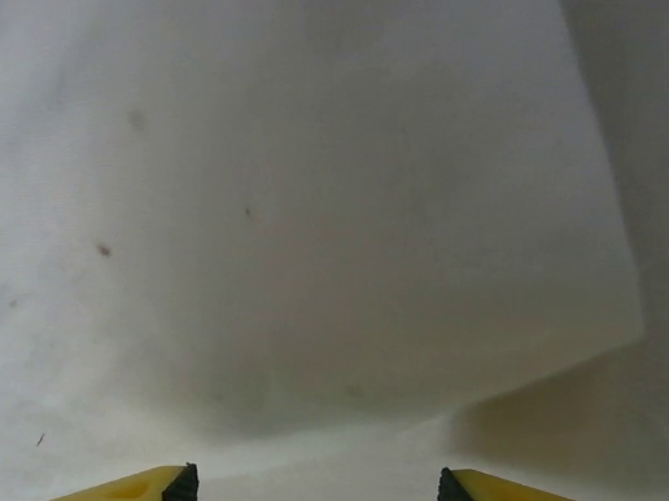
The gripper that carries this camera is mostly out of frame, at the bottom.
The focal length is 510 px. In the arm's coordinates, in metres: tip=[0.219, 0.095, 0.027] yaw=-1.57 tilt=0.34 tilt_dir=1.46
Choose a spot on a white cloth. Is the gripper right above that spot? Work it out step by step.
White cloth: at (230, 234)
Where the gripper would land: (345, 437)
Offset right in the picture ≈ -0.023 m
Offset up in the picture ≈ 0.042 m
Picture right, in the arm's axes = (cos(yaw), sin(yaw)) = (cos(-1.57), sin(-1.57)) = (0.001, -1.000)
Picture up, in the arm's axes = (-sin(yaw), cos(yaw)) = (1.000, 0.001)
Move = offset right × picture right + offset up × picture up = -0.023 × (0.001, -1.000) + 0.042 × (1.000, 0.001) = (0.042, 0.023) m
New position = tip + move = (0.219, 0.095) + (0.042, 0.023) = (0.261, 0.118) m
Length of the move = √(0.042² + 0.023²) = 0.048 m
Lined up (within 0.02 m)? 0.048 ≥ 0.02, so no
